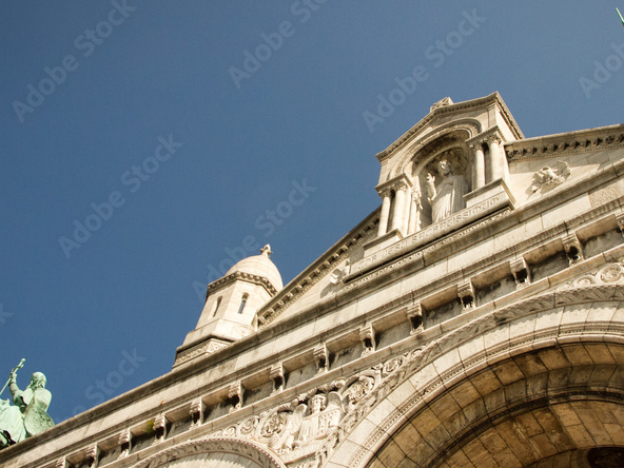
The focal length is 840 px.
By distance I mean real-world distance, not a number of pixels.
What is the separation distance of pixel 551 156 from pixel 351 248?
5.23 m

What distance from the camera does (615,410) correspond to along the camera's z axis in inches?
396

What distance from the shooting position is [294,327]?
1396cm

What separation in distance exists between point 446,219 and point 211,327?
7.24 metres

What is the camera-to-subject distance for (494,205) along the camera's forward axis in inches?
627

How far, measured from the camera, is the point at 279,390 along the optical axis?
512 inches

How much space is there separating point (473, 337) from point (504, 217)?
2351 mm

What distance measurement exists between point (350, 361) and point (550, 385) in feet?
10.3

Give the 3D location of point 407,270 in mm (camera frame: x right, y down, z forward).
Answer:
(1521, 580, 13324)

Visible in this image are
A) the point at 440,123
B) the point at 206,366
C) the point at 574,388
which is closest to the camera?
the point at 574,388

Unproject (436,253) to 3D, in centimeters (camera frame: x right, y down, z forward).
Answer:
(196, 31, 1313)

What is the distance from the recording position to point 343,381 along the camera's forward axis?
1225 cm

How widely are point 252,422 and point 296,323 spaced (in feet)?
6.36

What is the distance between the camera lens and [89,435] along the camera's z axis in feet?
49.0

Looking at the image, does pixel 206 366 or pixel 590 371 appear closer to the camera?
pixel 590 371

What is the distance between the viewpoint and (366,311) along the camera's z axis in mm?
12938

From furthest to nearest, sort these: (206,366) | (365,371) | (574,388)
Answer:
(206,366) → (365,371) → (574,388)

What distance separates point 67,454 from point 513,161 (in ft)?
35.5

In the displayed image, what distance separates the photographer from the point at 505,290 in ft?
38.1

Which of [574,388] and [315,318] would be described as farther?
[315,318]

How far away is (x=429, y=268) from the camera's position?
1307cm

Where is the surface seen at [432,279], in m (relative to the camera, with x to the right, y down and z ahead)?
(1.83, 0.69, 12.64)

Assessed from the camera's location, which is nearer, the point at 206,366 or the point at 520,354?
the point at 520,354
